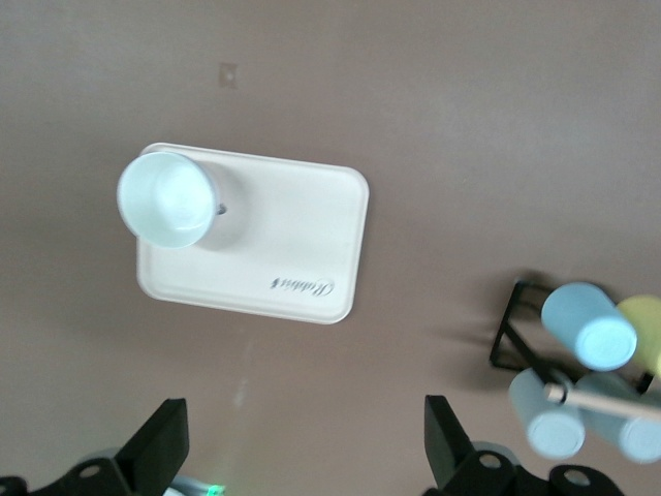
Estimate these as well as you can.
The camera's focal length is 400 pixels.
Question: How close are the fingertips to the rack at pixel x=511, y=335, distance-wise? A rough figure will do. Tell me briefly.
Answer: Roughly 44 cm.

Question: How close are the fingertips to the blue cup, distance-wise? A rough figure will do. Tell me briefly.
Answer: Roughly 36 cm.

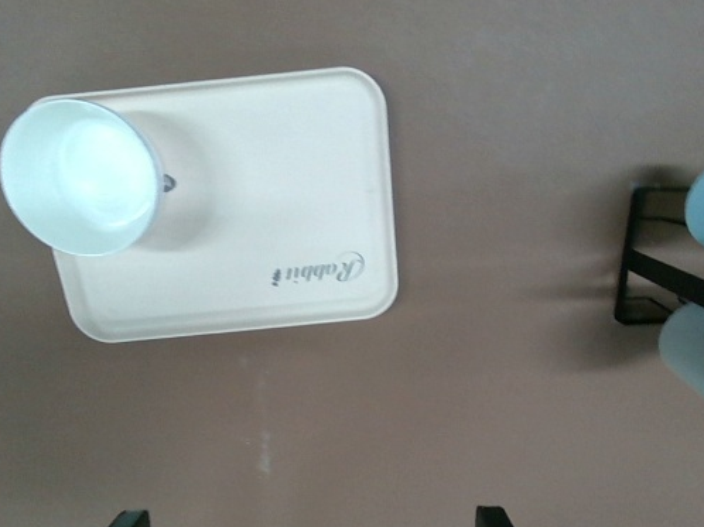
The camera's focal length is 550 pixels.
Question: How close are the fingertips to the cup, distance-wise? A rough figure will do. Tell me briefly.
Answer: Roughly 41 cm.

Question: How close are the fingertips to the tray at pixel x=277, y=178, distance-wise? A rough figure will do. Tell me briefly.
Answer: Roughly 37 cm.

